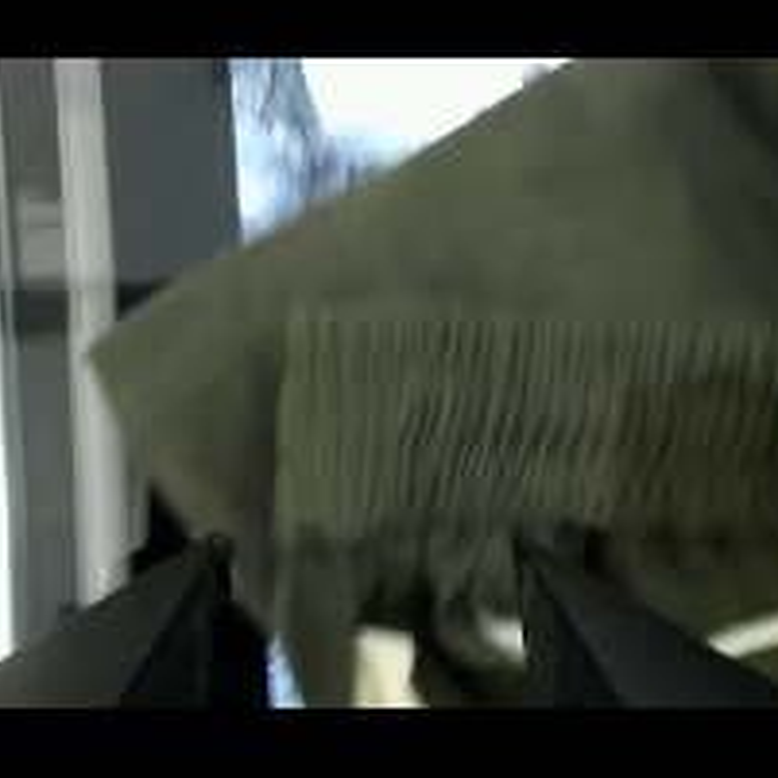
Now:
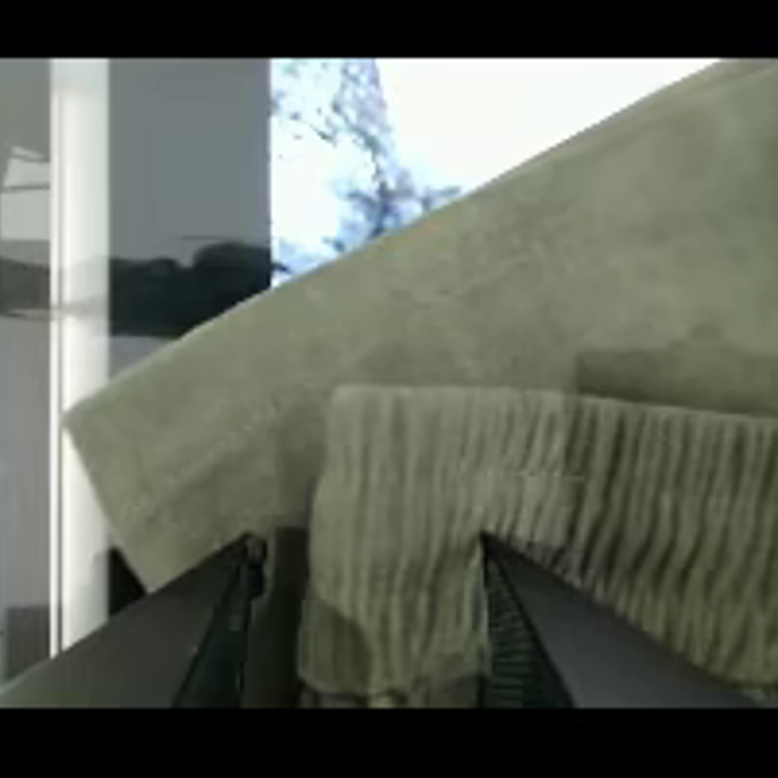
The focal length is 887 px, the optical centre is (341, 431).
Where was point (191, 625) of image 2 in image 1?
on the gripper
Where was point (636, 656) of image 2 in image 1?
on the gripper
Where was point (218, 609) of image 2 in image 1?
on the gripper
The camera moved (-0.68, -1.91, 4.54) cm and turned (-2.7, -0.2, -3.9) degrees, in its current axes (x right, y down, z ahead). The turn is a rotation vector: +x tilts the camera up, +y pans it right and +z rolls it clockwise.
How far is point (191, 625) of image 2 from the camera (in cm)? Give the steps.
In image 1: it moves with the camera, so can't triangulate
Estimated depth ≈ 14.7 cm
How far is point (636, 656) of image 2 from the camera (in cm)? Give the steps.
In image 1: it moves with the camera, so can't triangulate
Estimated depth ≈ 13.5 cm
